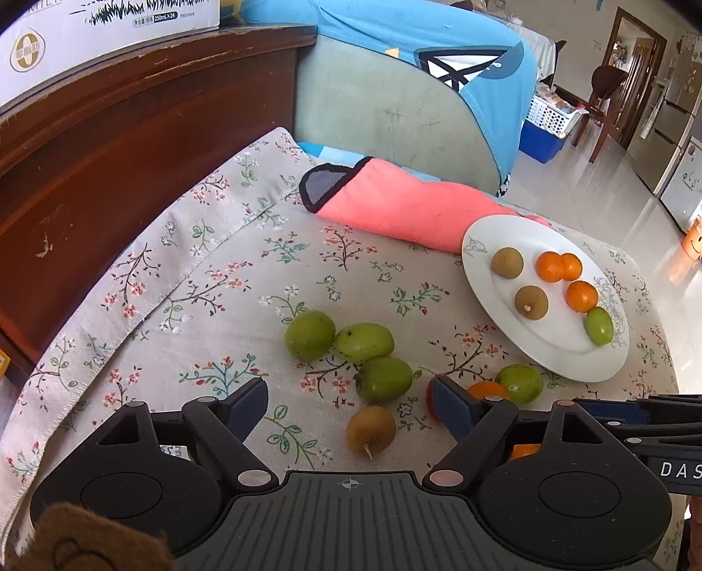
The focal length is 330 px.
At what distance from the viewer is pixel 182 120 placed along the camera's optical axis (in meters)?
0.23

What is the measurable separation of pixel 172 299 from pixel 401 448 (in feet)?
0.66

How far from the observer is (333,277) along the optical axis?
0.859ft

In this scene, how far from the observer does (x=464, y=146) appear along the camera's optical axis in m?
0.39

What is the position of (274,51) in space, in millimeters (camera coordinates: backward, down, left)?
(-293, -295, 91)

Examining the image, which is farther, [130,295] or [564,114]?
[564,114]

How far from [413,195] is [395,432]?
0.23 m

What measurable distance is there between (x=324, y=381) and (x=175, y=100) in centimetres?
25.5

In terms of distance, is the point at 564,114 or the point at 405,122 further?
the point at 564,114

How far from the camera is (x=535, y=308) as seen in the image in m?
0.24

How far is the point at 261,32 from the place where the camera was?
23.7 centimetres

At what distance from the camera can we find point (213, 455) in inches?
2.69

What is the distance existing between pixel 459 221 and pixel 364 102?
22.8 centimetres

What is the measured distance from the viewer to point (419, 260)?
0.29 metres

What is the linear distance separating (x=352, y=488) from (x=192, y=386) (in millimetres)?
168

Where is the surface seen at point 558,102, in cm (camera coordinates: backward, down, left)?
(-120.3, -104.1, -106.7)

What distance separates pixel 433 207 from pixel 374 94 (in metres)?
0.20

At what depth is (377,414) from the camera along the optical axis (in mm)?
173

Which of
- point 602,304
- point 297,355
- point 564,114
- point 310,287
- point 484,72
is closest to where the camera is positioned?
point 297,355

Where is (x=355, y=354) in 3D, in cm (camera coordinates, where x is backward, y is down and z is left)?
(-20.2, 3.1, -0.2)

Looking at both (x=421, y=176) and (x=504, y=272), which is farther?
(x=421, y=176)

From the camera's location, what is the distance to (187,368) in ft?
0.65

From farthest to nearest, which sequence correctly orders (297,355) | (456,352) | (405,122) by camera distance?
(405,122) > (456,352) > (297,355)
